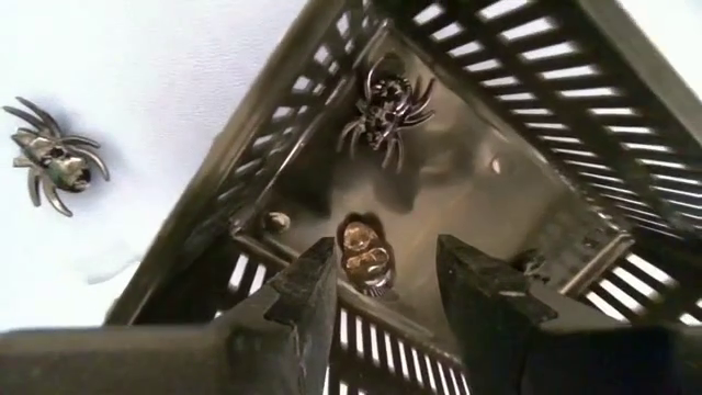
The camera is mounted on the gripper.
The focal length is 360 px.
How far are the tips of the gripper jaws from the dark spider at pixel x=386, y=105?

The Euclidean distance from the gripper fingertips to the dark spider at pixel x=386, y=105 is 0.046 meters.

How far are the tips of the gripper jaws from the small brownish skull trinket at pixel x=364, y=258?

The Euclidean distance from the gripper fingertips to the small brownish skull trinket at pixel x=364, y=258 is 0.018 meters.

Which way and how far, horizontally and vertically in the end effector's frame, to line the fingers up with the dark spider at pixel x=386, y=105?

In the tool frame, pointing the fingers straight at the dark spider at pixel x=386, y=105 calls for a shift of 0.001 meters to the right and 0.043 meters up.

